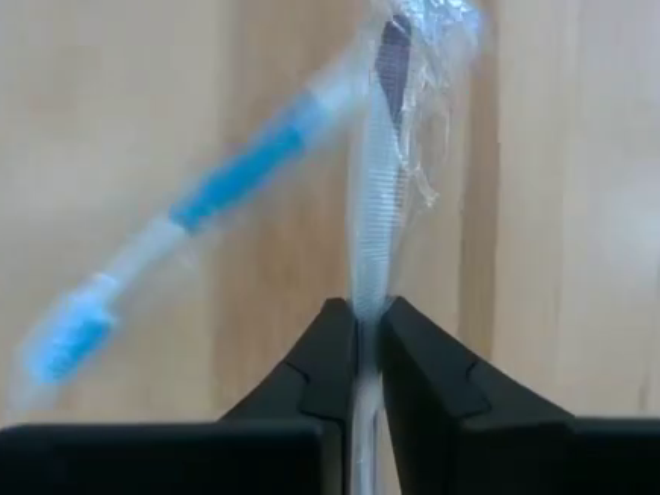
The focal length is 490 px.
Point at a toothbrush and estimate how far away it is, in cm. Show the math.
Pixel: (69, 337)
Opposite edges: (17, 383), (364, 61)
Apparent size = √((364 − 17)² + (383 − 61)²) = 473 px
True size ≈ 15.9 cm
Distance from the camera = focal length × true size / apparent size = 490 × 15.9 / 473 = 16.5 cm
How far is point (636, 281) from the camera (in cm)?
19.7
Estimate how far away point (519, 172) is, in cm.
18.6
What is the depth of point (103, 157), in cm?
16.1
